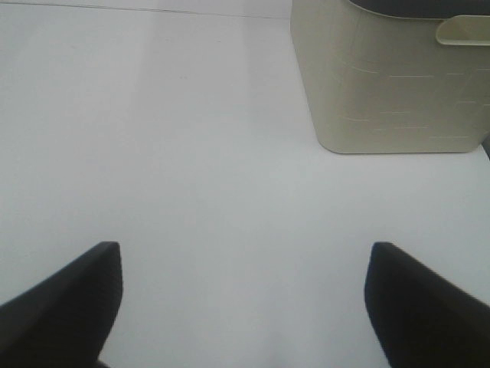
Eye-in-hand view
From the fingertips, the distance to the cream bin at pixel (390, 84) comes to 33.7 cm.
